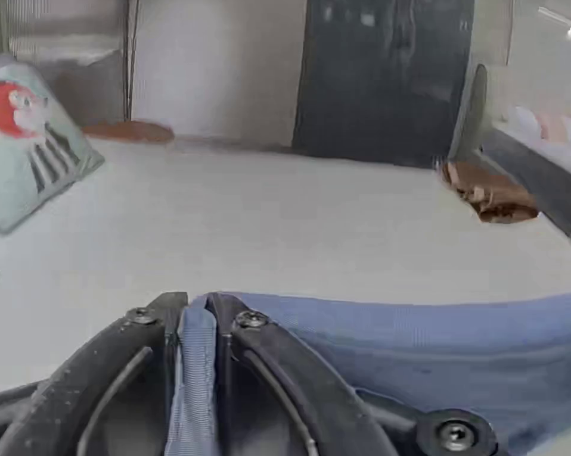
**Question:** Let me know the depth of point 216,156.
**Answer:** About 103.4 cm

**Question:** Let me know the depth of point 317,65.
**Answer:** About 239.7 cm

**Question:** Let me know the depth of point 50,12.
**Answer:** About 110.5 cm

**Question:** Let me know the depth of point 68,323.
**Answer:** About 41.4 cm

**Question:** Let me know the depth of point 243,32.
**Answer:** About 218.6 cm

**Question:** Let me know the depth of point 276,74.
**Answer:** About 238.6 cm

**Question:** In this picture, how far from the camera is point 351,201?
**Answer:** About 89.2 cm

